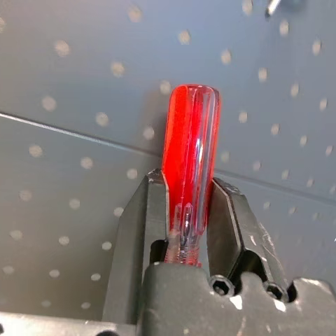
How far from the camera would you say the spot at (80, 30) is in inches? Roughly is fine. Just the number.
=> 4
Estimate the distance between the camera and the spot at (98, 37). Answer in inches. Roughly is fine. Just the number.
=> 5
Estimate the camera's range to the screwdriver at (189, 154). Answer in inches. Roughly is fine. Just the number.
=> 4
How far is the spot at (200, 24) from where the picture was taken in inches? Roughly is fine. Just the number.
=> 5
